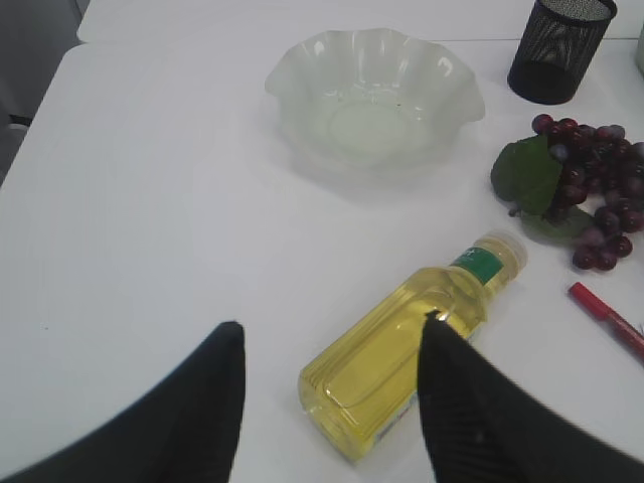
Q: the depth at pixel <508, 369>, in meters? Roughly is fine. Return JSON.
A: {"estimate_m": 0.38}
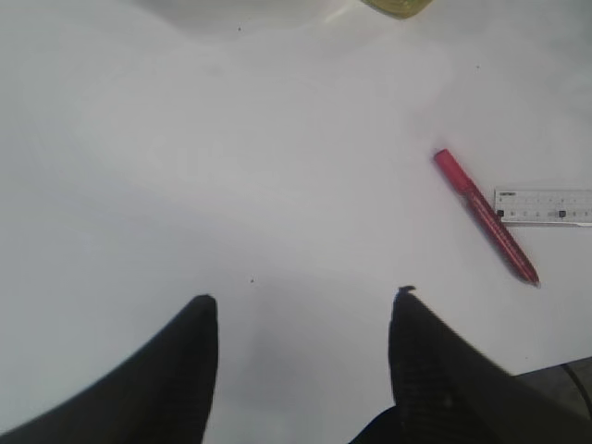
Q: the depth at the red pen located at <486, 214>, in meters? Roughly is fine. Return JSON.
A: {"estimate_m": 0.34}
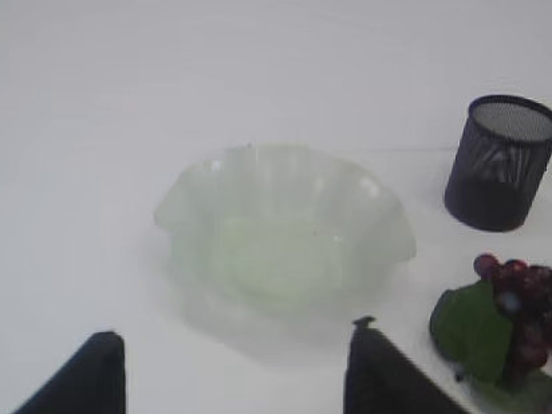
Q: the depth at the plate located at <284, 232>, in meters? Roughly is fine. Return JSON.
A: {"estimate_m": 0.63}
